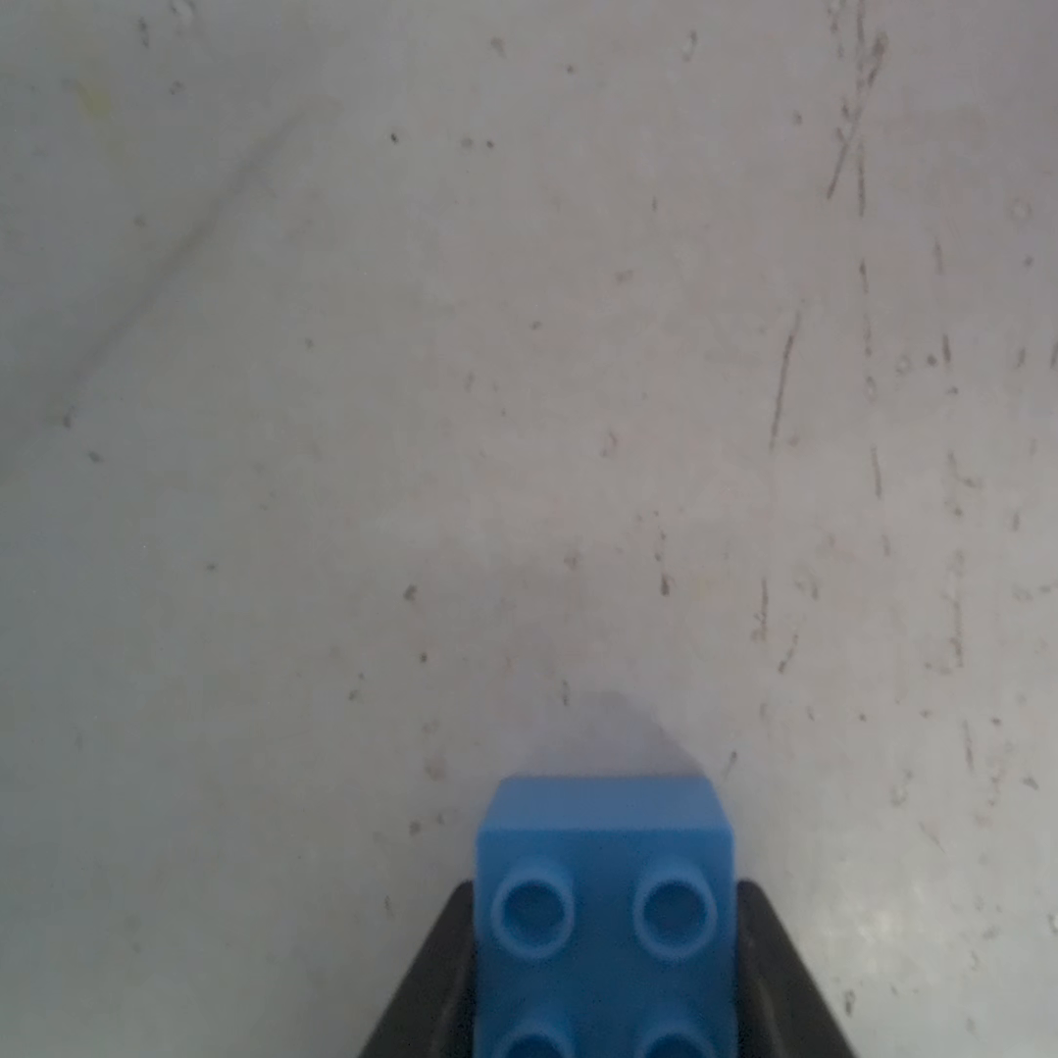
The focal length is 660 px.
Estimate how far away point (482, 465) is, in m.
0.098
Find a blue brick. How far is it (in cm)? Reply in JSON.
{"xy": [603, 857], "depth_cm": 8.0}
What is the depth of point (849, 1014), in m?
0.099
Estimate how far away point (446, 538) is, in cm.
9.8
